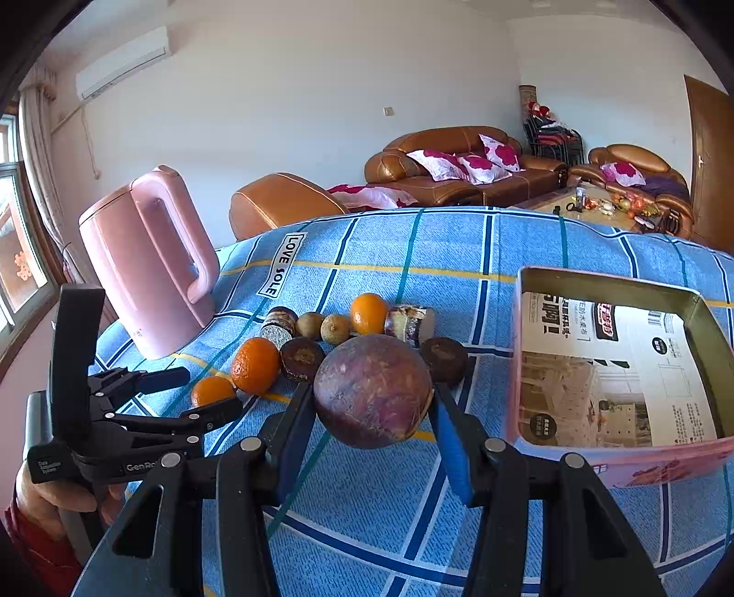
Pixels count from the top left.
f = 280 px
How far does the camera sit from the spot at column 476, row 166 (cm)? Approximately 200.5 centimetres
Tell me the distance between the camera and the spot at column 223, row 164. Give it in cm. Approximately 169.0 centimetres
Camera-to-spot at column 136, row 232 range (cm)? Approximately 22.5 centimetres
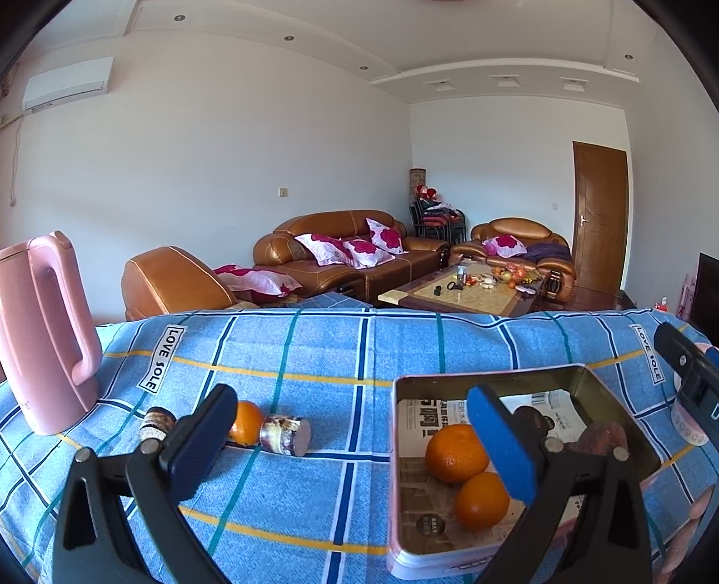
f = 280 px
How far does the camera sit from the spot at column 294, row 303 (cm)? Approximately 141.9 centimetres
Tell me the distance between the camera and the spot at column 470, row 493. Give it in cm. Approximately 12.3 centimetres
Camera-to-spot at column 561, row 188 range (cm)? Approximately 295.9 centimetres
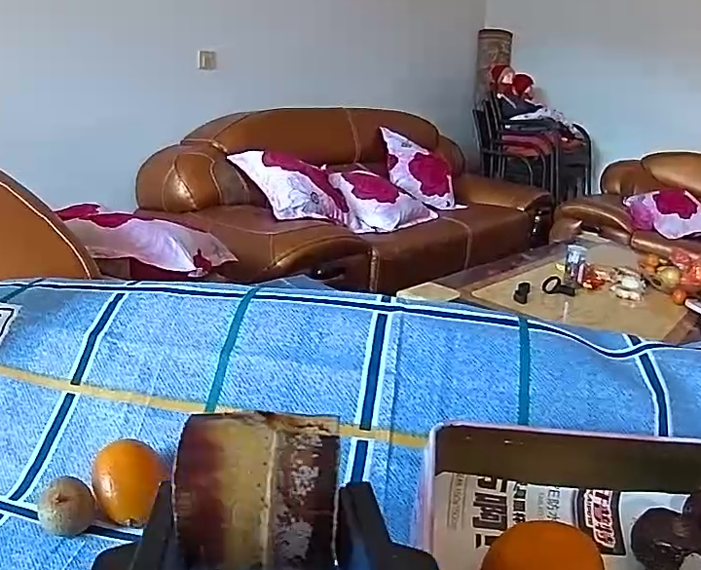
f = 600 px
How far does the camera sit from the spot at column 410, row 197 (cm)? Approximately 271.6 centimetres
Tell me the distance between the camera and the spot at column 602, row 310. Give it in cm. Approximately 152.2 centimetres
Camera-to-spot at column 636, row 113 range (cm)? Approximately 371.1 centimetres
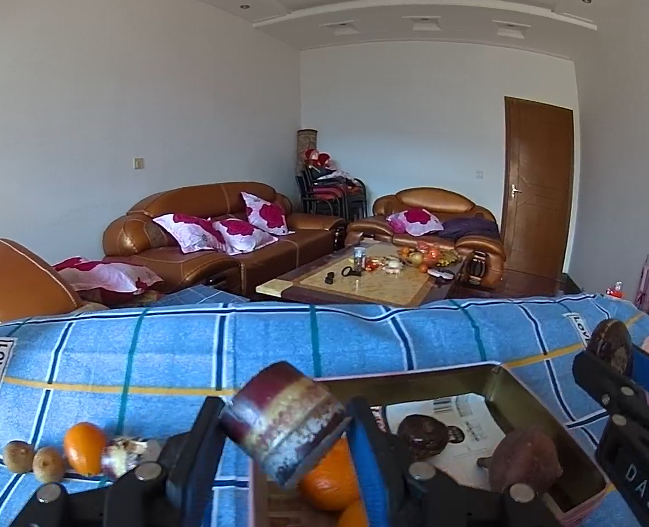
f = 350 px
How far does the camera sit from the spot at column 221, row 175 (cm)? Approximately 319.2 centimetres
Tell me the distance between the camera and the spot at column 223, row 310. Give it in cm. Approximately 29.7 centimetres
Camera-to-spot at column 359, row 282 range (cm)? Approximately 161.0 centimetres
